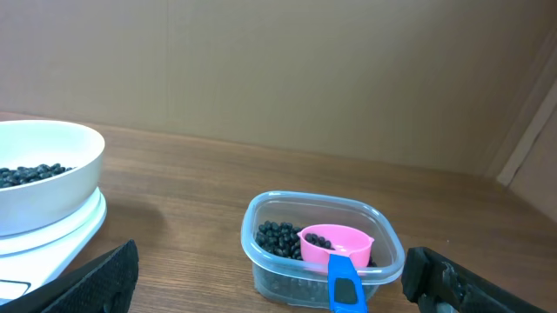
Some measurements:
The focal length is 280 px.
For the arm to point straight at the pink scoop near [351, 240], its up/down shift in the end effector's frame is 146 millimetres down.
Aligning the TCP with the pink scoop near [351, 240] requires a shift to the right.
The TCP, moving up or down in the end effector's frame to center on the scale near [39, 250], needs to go 126 millimetres down.
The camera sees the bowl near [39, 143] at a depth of 355 millimetres.
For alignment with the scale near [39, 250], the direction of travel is left.
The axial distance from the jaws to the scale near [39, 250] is 136 millimetres.
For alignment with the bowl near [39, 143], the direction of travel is left.
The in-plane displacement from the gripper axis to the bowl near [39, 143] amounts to 302 millimetres left and 61 millimetres down.
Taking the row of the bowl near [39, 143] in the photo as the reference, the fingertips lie below it.
